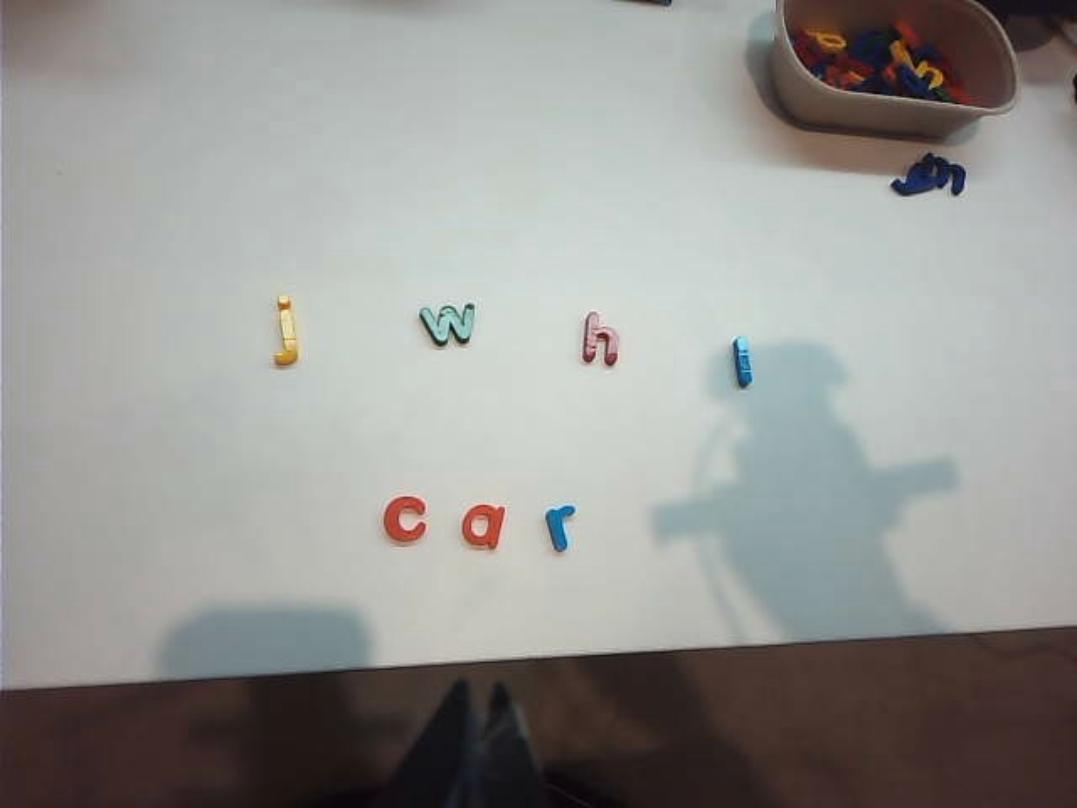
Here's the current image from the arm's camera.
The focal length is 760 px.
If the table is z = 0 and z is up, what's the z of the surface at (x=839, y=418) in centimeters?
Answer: It's 0.0 centimetres up.
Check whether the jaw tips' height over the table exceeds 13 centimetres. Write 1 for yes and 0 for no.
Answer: 1.
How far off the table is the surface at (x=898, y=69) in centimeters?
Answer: Its height is 2.7 centimetres.
